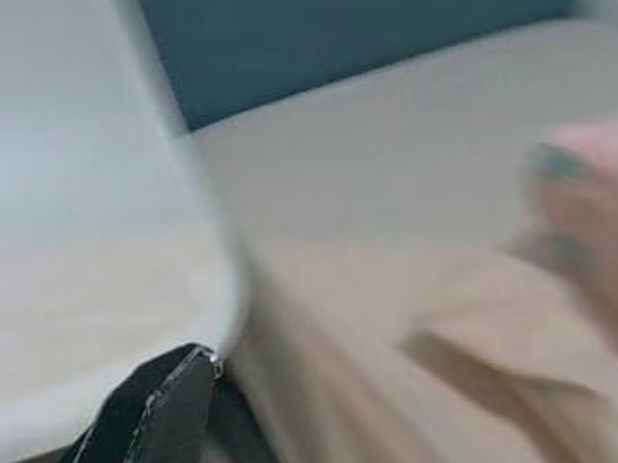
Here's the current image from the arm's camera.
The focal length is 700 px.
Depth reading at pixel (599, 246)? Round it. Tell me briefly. That's 17 inches.
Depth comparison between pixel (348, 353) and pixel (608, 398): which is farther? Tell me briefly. Pixel (348, 353), by depth.
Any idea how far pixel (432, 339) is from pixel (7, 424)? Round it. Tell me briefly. 13 inches
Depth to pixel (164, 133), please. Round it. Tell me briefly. It's about 32 inches away.
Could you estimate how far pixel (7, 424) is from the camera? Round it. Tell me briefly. Pixel (7, 424) sits about 20 inches away.
